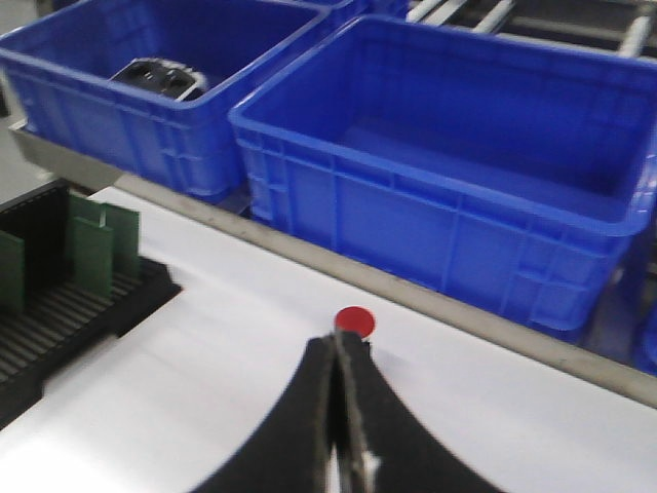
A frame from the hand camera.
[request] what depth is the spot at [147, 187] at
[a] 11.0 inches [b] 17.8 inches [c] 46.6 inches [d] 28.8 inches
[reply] [d] 28.8 inches
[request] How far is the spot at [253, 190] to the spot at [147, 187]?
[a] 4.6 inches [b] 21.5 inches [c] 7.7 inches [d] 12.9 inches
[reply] [c] 7.7 inches
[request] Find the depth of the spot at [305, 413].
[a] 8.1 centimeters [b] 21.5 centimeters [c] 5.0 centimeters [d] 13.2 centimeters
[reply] [a] 8.1 centimeters
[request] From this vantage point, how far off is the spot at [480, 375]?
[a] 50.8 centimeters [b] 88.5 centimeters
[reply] [a] 50.8 centimeters
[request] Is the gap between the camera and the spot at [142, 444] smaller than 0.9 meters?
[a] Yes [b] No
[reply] [a] Yes
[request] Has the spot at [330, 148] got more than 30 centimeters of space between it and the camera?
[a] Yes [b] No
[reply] [a] Yes
